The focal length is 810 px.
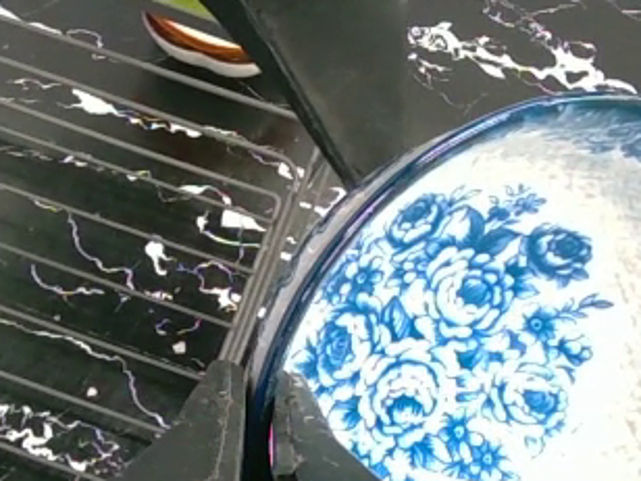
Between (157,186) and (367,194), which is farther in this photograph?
(157,186)

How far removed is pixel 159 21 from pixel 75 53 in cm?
7.5

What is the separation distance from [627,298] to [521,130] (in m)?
0.051

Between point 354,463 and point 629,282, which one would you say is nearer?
point 354,463

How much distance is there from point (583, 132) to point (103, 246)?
0.322 meters

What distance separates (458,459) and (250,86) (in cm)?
34.7

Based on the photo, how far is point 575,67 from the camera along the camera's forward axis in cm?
53.1

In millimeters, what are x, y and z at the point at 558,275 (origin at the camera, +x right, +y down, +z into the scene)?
(48, 7, 168)

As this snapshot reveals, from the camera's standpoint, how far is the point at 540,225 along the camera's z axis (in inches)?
6.33

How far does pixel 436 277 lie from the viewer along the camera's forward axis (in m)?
0.159

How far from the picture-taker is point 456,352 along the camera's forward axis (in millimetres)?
167

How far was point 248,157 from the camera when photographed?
18.25 inches

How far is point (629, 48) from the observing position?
21.49 inches

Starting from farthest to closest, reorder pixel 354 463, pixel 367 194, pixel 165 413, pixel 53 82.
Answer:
pixel 53 82 > pixel 165 413 > pixel 367 194 > pixel 354 463

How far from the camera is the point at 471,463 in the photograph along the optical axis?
174 mm

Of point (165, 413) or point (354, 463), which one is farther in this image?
point (165, 413)

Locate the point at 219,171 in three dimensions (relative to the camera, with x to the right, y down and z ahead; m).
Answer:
(-0.057, -0.038, 0.457)

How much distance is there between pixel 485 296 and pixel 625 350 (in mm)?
36

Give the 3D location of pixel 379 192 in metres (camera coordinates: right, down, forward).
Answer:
(0.009, -0.007, 0.129)

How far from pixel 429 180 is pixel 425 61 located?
1.255ft

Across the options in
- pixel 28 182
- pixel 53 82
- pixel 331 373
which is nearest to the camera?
pixel 331 373

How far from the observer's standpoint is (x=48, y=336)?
1.316 ft

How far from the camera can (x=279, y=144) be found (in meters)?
0.470
